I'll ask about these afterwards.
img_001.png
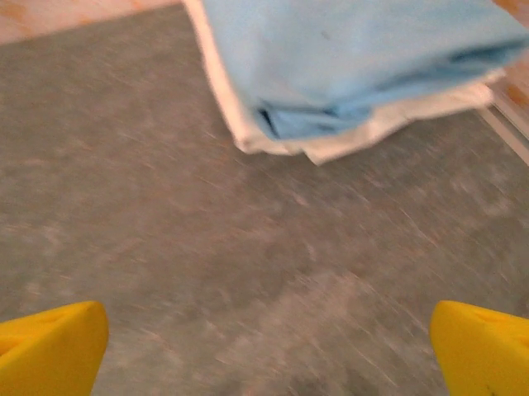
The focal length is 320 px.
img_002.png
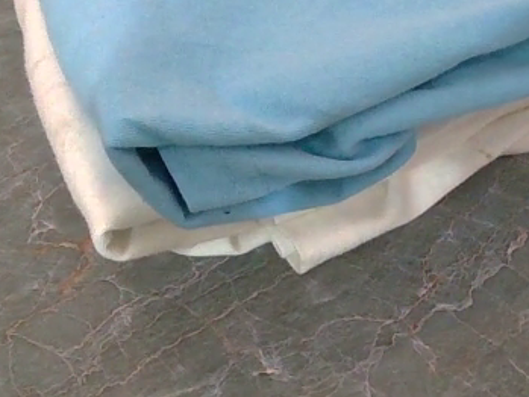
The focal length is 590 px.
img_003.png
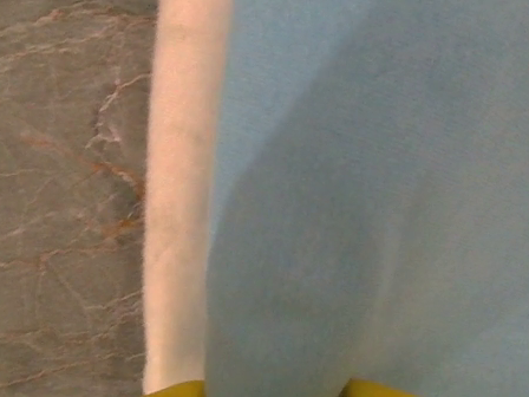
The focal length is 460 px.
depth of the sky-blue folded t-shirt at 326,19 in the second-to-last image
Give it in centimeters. I'd estimate 17.2 cm.
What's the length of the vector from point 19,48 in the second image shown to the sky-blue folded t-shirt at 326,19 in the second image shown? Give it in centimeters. Somewhere around 19.7 cm.
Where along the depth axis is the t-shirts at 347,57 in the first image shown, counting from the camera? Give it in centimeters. 21.3 cm, roughly.
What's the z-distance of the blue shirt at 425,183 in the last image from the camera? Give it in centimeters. Estimated at 12.2 cm.
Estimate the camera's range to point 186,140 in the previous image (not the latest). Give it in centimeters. Estimated at 14.0 cm.
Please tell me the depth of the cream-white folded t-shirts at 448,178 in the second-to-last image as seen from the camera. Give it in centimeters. 21.1 cm, roughly.
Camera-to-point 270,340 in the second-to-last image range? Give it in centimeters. Close to 18.0 cm.
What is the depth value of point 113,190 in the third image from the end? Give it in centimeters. The depth is 25.7 cm.
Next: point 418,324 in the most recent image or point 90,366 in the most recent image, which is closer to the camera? Point 418,324 in the most recent image is closer.
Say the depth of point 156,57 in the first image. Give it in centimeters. I'd say 34.9 cm.
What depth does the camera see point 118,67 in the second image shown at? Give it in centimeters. Estimated at 15.0 cm.
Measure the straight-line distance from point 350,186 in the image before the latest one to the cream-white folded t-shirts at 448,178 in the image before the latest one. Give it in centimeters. It's about 6.0 cm.
